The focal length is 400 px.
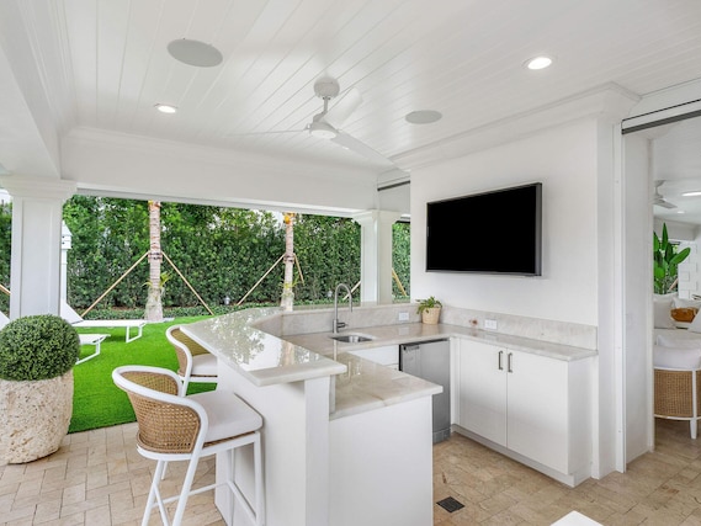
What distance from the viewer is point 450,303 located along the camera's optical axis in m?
3.85

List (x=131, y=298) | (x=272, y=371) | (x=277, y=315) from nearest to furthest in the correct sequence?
(x=272, y=371), (x=277, y=315), (x=131, y=298)

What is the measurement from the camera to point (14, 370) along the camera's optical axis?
276 cm

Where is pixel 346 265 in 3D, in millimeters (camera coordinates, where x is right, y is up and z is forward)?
(-93, -64, 10172)

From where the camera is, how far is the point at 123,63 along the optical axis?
7.71 ft

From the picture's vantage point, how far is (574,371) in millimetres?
2583

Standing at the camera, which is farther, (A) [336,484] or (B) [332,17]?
(B) [332,17]

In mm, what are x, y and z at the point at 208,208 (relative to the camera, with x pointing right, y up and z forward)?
(-3332, 1273, 9445)

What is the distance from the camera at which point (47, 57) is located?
2084 millimetres

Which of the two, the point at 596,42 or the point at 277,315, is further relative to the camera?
the point at 277,315

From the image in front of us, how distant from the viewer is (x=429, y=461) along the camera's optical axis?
1.75 m

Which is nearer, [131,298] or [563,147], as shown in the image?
[563,147]

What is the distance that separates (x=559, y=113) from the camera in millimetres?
2786

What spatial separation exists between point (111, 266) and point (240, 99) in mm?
7039

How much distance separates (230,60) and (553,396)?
2.86 m

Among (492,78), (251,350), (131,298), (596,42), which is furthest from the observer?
(131,298)

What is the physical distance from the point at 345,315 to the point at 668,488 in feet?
8.10

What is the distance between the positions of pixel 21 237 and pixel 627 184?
16.0 feet

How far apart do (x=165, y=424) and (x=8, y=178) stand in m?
3.13

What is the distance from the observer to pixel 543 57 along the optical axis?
2.19 metres

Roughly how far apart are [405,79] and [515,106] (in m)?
0.91

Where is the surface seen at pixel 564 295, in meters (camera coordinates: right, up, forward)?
(1.56, -0.23, 2.90)

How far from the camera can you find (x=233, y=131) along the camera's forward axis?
11.9 feet
